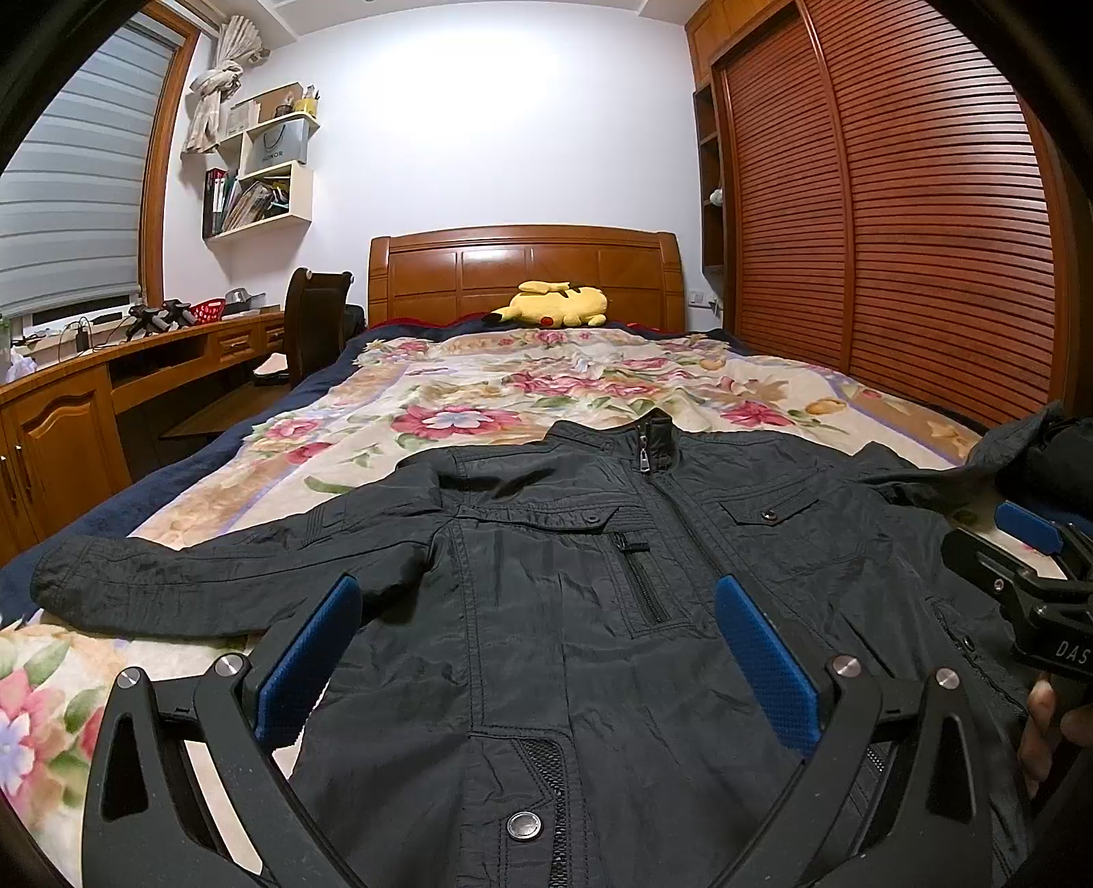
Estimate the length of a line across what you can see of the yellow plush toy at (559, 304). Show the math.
Actual size ≈ 38.5 cm
Endpoints: (508, 302), (607, 306)
Size in the image = √((607 - 508)² + (306 - 302)²) = 99 px
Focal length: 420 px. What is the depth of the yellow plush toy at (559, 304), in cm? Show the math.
Depth = focal length × actual size / size in the image = 420 × 38.5 / 99 = 163.3 cm
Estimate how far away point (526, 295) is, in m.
1.586
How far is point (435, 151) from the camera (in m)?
1.548
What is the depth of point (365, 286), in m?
1.736
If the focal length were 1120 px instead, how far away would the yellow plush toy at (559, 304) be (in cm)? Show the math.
Depth = focal length × actual size / size in the image = 1120 × 38.5 / 99 = 435.6 cm
